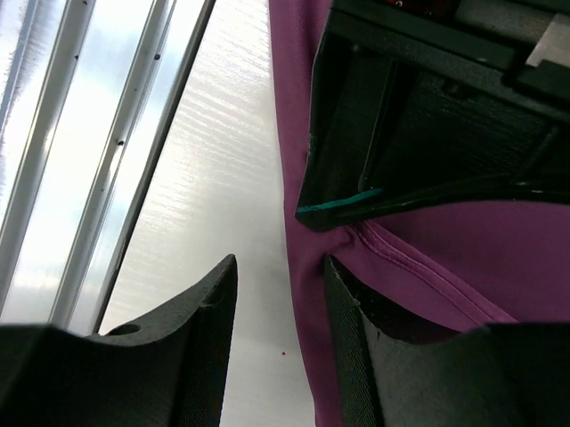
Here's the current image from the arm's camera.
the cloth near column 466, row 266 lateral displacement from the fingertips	9.9 centimetres to the right
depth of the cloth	18.3 centimetres
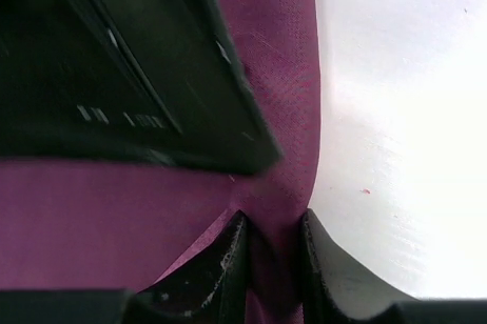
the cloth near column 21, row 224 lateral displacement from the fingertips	11.3 centimetres to the left
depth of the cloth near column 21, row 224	18.3 centimetres
